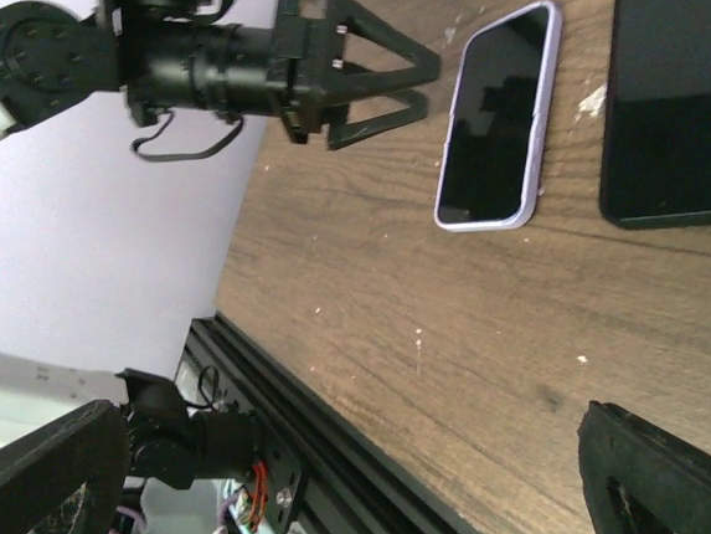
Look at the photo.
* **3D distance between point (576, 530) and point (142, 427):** 12.5 inches
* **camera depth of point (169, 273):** 28.1 inches
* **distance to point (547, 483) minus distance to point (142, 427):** -5.3 inches
